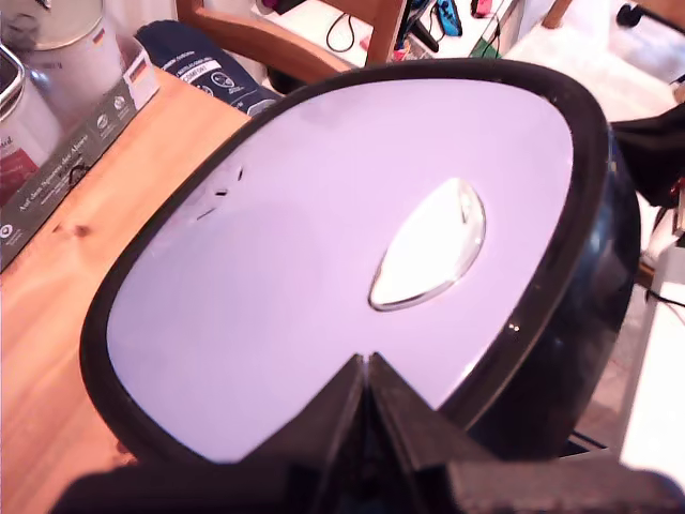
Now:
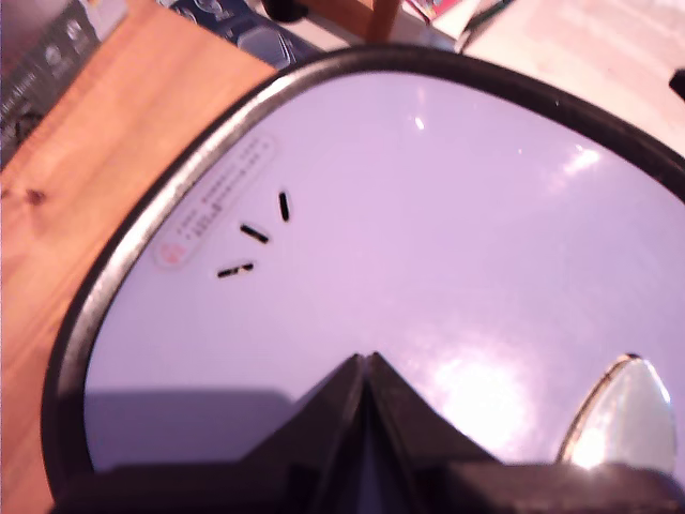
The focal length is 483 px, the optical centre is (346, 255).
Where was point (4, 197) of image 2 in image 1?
[56, 231]
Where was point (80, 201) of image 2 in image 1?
[118, 235]
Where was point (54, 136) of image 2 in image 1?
[98, 184]
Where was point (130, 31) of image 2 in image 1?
[161, 103]
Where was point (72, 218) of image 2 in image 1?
[111, 248]
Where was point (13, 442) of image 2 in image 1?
[56, 427]
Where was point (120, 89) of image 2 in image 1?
[152, 147]
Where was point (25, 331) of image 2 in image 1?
[70, 337]
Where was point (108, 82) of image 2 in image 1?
[143, 142]
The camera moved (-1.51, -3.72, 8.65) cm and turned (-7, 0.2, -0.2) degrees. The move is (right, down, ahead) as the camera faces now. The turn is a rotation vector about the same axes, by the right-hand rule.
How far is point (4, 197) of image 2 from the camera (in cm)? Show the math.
Same point in image 1: (56, 231)
Lens distortion: small
Without the rotation = (56, 231) rotated by (7, -0.2, 0.2) degrees = (50, 170)
Parallax in x = 50 - 4 = 46 px
Pixels from centre = 50 - 346 = -296 px
Depth = (focal length * move right - pixels from centre * move ahead) / parallax = (483 * (-1.51) - (-296) * 8.65) / 46 = (-729.33 - (-2560.4)) / 46 = 1831.07 / 46 = 39.8 cm
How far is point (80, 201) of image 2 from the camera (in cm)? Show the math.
Same point in image 1: (118, 235)
Lens distortion: small
Without the rotation = (118, 235) rotated by (7, -0.2, 0.2) degrees = (113, 174)
Parallax in x = 113 - 80 = 33 px
Pixels from centre = 113 - 346 = -233 px
Depth = (focal length * move right - pixels from centre * move ahead) / parallax = (483 * (-1.51) - (-233) * 8.65) / 33 = (-729.33 - (-2015.45)) / 33 = 1286.12 / 33 = 39.0 cm
